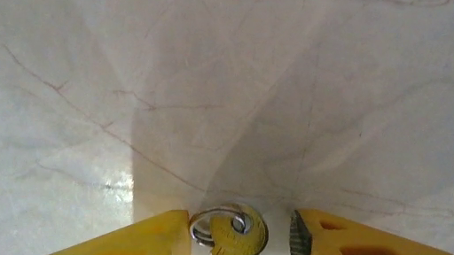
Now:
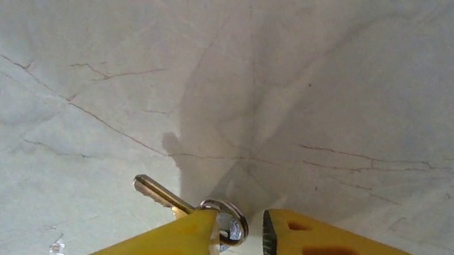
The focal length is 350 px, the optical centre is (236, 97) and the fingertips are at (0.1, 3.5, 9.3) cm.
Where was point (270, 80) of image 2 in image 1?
[323, 126]
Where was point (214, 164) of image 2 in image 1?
[253, 202]
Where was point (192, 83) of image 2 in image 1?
[246, 122]
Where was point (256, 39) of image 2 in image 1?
[318, 87]
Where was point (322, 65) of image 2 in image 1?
[374, 118]
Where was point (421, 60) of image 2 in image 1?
out of view
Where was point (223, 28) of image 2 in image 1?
[287, 73]
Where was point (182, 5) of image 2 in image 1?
[249, 46]
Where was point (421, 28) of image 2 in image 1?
out of view
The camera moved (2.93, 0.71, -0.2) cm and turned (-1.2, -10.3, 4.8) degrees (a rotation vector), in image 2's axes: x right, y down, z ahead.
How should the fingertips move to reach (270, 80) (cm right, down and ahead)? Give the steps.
Match in image 1: (323, 126)
Lens distortion: small
With the camera's turn undone = (323, 126) rotated by (1.2, 10.3, -4.8) degrees = (396, 110)
Disparity in x = 396 − 270 = 126 px
Pixels from centre = 396 − 236 = 160 px
Depth = (focal length × move right − pixels from centre × move ahead) / disparity = (350 × 2.93 − 160 × (-0.2)) / 126 = (1025.5 − (-32)) / 126 = 1057.5 / 126 = 8.4 cm
Right of the camera = (x − centre x) × depth / focal length = (270 − 236) × 8.4 / 350 = 0.8 cm
Down from the camera = (y − centre y) × depth / focal length = (80 − 97) × 8.4 / 350 = -0.4 cm
From the fingertips = (right, down, depth) − fingertips = (0.8, -0.4, 8.4) − (0.1, 3.5, 9.3) = (0.7, -3.9, -0.9) cm
Between the fingers? no
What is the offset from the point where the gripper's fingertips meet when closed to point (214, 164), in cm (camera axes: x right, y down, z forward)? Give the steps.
Match in image 1: (253, 202)
Lens distortion: small
With the camera's turn undone = (253, 202) rotated by (1.2, 10.3, -4.8) degrees = (326, 192)
Disparity in x = 326 − 214 = 112 px
Pixels from centre = 326 − 236 = 90 px
Depth = (focal length × move right − pixels from centre × move ahead) / disparity = (350 × 2.93 − 90 × (-0.2)) / 112 = (1025.5 − (-18)) / 112 = 1043.5 / 112 = 9.3 cm
Right of the camera = (x − centre x) × depth / focal length = (214 − 236) × 9.3 / 350 = -0.6 cm
Down from the camera = (y − centre y) × depth / focal length = (164 − 97) × 9.3 / 350 = 1.8 cm
From the fingertips = (right, down, depth) − fingertips = (-0.6, 1.8, 9.3) − (0.1, 3.5, 9.3) = (-0.7, -1.7, 0.0) cm
Between the fingers? maybe
